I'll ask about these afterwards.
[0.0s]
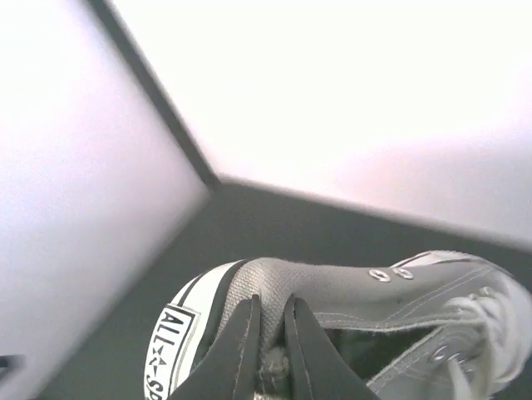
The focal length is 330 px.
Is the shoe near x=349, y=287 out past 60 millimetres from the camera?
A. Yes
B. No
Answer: A. Yes
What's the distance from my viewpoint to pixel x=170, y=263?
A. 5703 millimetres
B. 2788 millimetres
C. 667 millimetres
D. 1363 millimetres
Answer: C. 667 millimetres
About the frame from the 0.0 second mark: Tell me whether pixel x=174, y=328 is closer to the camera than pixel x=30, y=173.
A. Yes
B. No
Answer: A. Yes
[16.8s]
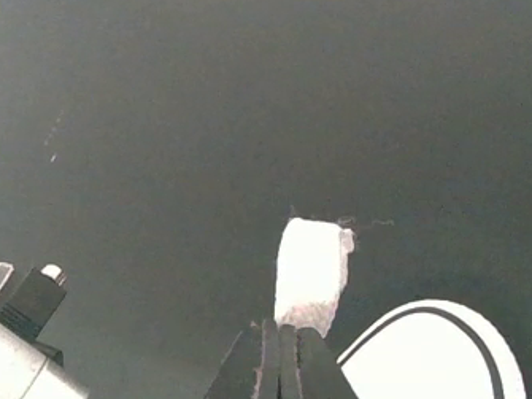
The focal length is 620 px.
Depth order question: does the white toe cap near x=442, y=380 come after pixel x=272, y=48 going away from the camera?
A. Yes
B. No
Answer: B. No
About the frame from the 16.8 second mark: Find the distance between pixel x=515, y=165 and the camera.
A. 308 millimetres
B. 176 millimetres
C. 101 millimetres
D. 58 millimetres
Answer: A. 308 millimetres
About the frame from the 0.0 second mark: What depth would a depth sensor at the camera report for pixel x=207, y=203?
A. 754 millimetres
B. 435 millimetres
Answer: A. 754 millimetres
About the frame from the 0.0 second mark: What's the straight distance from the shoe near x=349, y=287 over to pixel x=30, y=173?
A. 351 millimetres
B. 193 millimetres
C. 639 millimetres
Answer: C. 639 millimetres
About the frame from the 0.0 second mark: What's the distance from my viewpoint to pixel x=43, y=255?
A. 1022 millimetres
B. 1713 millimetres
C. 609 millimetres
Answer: C. 609 millimetres
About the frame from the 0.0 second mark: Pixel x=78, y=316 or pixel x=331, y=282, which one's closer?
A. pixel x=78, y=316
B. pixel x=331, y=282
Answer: B. pixel x=331, y=282
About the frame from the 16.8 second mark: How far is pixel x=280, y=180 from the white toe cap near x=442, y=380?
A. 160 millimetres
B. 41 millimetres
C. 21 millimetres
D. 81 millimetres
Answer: A. 160 millimetres
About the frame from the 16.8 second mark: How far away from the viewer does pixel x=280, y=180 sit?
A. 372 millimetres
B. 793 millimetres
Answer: A. 372 millimetres
